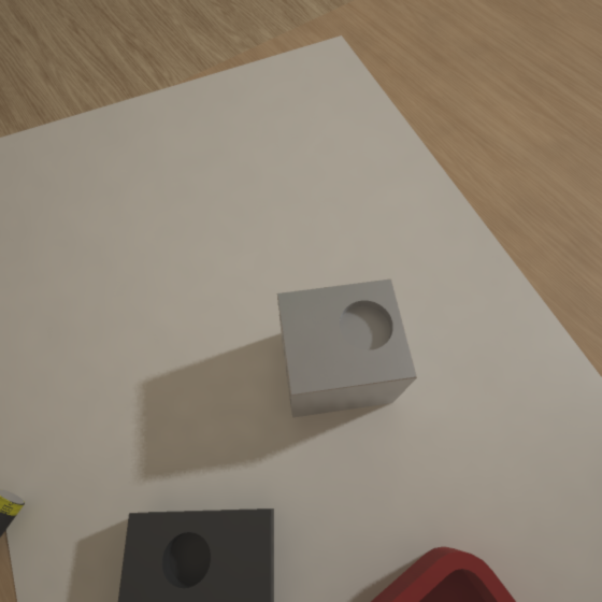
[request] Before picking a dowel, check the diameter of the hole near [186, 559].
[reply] 25 millimetres
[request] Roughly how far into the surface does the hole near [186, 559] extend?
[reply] 14 millimetres
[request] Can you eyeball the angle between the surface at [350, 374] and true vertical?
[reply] 90 deg
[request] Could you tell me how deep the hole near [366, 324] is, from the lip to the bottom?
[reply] 8 millimetres
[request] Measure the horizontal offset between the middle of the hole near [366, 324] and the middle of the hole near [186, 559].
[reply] 150 millimetres
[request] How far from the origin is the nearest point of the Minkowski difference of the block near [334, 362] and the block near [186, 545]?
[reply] 54 millimetres
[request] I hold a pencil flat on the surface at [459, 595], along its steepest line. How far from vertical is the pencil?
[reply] 90 deg
